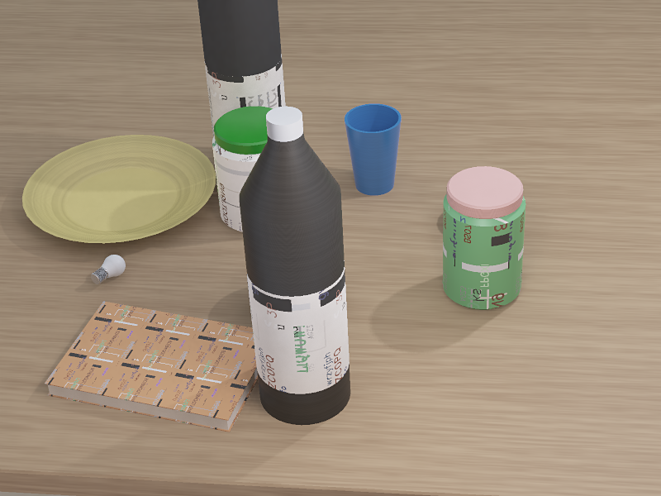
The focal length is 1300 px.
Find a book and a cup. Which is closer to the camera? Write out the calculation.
Book: at (159, 366), depth ≈ 127.1 cm
Cup: at (373, 146), depth ≈ 147.0 cm
Compare the depths: 127.1 < 147.0
Closer: book
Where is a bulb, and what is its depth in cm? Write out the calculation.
Position in the image: (109, 269)
Edge pixels: (96, 283), (121, 258)
Apparent size = sqrt((121 - 96)^2 + (283 - 258)^2) = 35 px
Physical size ≈ 3.9 cm
Distance from the camera = focal length * physical size / apparent size = 1300 * 3.9 / 35 = 144.9 cm
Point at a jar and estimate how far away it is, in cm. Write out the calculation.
Position in the image: (483, 237)
Edge pixels: (484, 166), (484, 309)
Apparent size = 309 - 166 = 143 px
Physical size ≈ 14.7 cm
Distance from the camera = focal length * physical size / apparent size = 1300 * 14.7 / 143 = 133.6 cm
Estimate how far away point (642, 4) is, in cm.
188.1
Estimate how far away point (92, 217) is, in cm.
150.3
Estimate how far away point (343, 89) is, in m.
1.722
